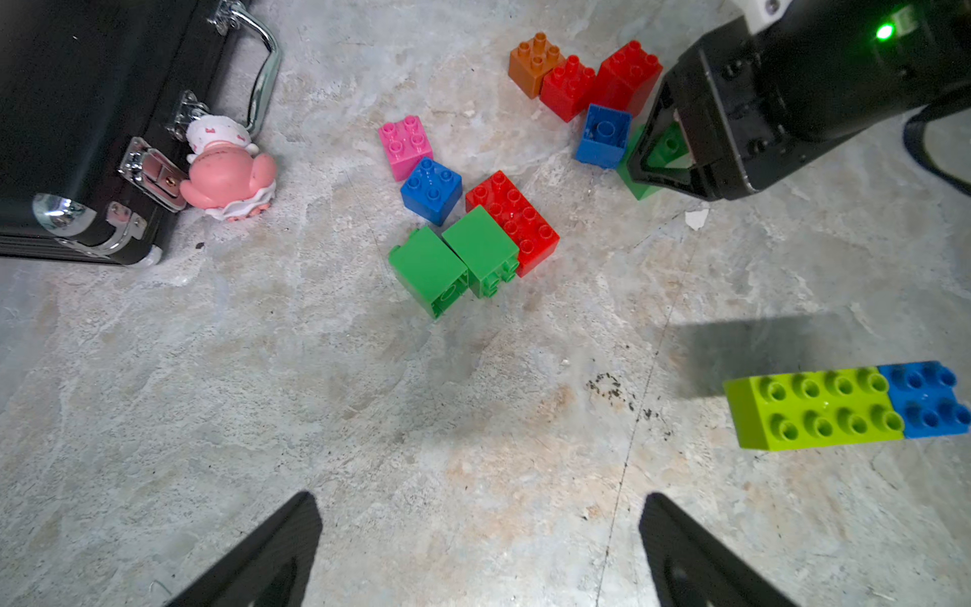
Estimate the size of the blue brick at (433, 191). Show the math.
True span ≈ 3.5 cm
Edge pixels: (409, 177), (455, 204)
Span in the image = √((455 − 409)² + (204 − 177)²) = 53 px
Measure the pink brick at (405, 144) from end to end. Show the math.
True span ≈ 3.5 cm
Edge pixels: (398, 122), (414, 167)
Span in the image = √((414 − 398)² + (167 − 122)²) = 48 px
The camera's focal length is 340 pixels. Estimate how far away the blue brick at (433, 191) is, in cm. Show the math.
Distance = focal length × true span ÷ span in the image = 340 × 3.5 ÷ 53 = 22.5 cm
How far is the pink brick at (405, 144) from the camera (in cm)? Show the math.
Distance = focal length × true span ÷ span in the image = 340 × 3.5 ÷ 48 = 24.8 cm
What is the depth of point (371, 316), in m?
0.228
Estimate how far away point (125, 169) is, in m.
0.201
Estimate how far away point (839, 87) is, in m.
0.127
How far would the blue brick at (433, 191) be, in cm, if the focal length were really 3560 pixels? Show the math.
Distance = focal length × true span ÷ span in the image = 3560 × 3.5 ÷ 53 = 235.1 cm
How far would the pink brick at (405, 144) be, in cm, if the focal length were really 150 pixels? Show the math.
Distance = focal length × true span ÷ span in the image = 150 × 3.5 ÷ 48 = 10.9 cm
